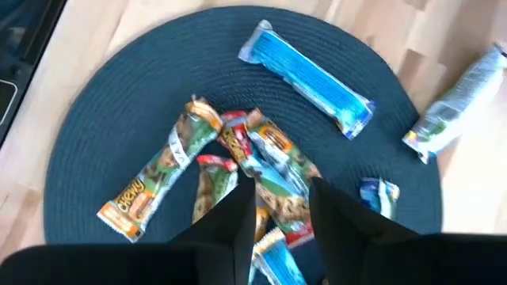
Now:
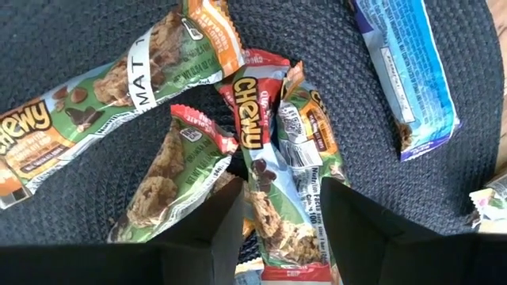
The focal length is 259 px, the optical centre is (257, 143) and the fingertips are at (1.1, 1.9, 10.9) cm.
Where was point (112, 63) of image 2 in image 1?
[163, 148]
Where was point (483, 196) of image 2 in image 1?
[410, 137]
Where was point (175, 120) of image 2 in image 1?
[202, 165]
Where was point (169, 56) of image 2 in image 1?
[187, 133]
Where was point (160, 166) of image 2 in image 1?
[201, 191]
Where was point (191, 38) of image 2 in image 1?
[194, 121]
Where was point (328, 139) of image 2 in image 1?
[283, 141]
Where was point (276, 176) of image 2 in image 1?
[262, 172]
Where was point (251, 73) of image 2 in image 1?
[229, 125]
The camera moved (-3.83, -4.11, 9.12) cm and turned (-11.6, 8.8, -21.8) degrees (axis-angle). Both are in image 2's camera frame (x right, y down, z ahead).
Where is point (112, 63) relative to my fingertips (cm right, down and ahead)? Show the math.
Match in image 1: (163, 148)
Lens distortion: small
Without the rotation = (163, 148) rotated by (11.6, -8.8, 21.8) degrees = (128, 47)
Parallax in x = 128 - 112 = 16 px
Pixels from centre = 128 - 257 = -129 px
Depth = (focal length * move right - pixels from centre * move ahead) / parallax = (259 * (-3.83) - (-129) * 9.12) / 16 = (-991.97 - (-1176.48)) / 16 = 184.51 / 16 = 11.5 cm
Right of the camera = (x - centre x) * depth / focal length = (112 - 257) * 11.5 / 259 = -6.4 cm
Down from the camera = (y - centre y) * depth / focal length = (63 - 143) * 11.5 / 259 = -3.6 cm
From the fingertips = (right, down, depth) - fingertips = (-6.4, -3.6, 11.5) - (1.1, 1.9, 10.9) = (-7.5, -5.5, 0.6) cm
Between the fingers? no
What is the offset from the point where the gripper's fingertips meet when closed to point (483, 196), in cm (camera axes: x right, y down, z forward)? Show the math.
Match in image 1: (410, 137)
Lens distortion: small
Without the rotation = (410, 137) rotated by (11.6, -8.8, 21.8) degrees = (363, 134)
Parallax in x = 363 - 483 = -120 px
Pixels from centre = 363 - 257 = 106 px
Depth = (focal length * move right - pixels from centre * move ahead) / parallax = (259 * (-3.83) - 106 * 9.12) / (-120) = (-991.97 - 966.72) / (-120) = -1958.69 / (-120) = 16.3 cm
Right of the camera ≈ 14.5 cm
Down from the camera ≈ 3.4 cm
From the fingertips = (right, down, depth) - fingertips = (14.5, 3.4, 16.3) - (1.1, 1.9, 10.9) = (13.4, 1.5, 5.4) cm
Between the fingers? no
